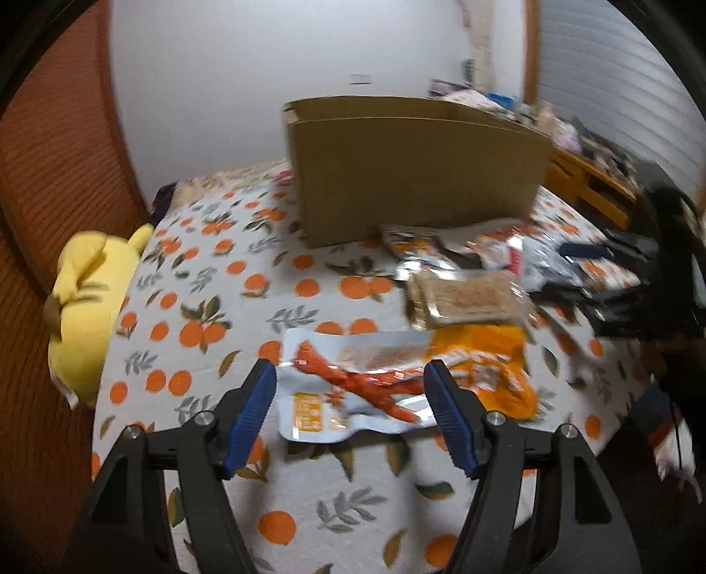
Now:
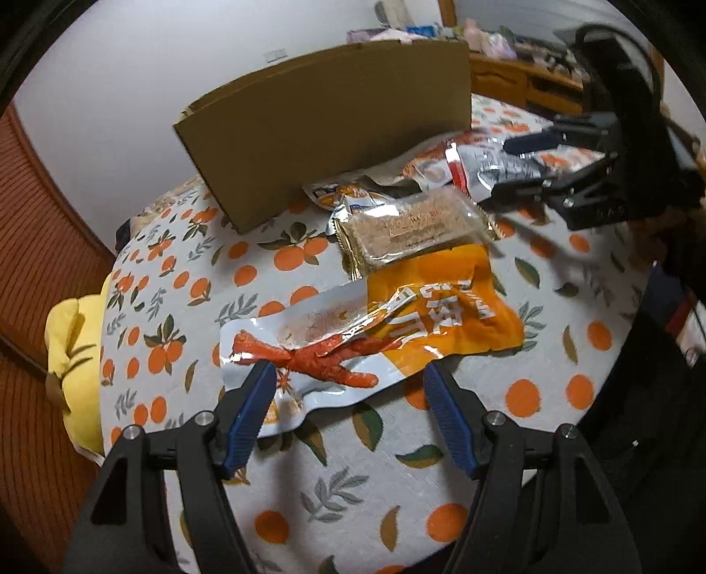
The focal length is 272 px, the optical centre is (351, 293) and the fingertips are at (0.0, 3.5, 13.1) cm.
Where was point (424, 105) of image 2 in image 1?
[501, 188]
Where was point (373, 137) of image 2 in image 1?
[452, 203]
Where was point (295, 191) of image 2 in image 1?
[370, 227]
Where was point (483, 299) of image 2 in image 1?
[515, 374]
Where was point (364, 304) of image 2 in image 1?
[423, 351]
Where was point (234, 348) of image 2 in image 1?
[298, 354]
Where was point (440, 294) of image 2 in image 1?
[487, 362]
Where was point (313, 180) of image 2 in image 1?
[390, 224]
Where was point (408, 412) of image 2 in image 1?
[435, 451]
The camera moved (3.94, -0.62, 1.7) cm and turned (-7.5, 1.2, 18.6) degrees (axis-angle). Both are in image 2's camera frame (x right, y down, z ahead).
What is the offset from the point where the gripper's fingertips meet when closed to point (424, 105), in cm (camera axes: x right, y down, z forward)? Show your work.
Same point in image 1: (501, 188)
Lens distortion: too large to triangulate
Depth ≈ 22.5 cm
Right of the camera ≈ 7.6 cm
Down from the camera ≈ -19.4 cm
From the fingertips = (right, down, depth) − fingertips = (7.6, -19.4, 22.5) − (0.0, 3.5, 13.1) = (7.6, -22.9, 9.4) cm
Is that point where the fingertips would close? no
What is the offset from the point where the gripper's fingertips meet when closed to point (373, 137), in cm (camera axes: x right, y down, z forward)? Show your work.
Same point in image 1: (452, 203)
Lens distortion: too large to triangulate
Depth ≈ 23.0 cm
Right of the camera ≈ 2.1 cm
Down from the camera ≈ -15.0 cm
From the fingertips = (right, down, depth) − fingertips = (2.1, -15.0, 23.0) − (0.0, 3.5, 13.1) = (2.1, -18.5, 9.9) cm
Is that point where the fingertips would close? no
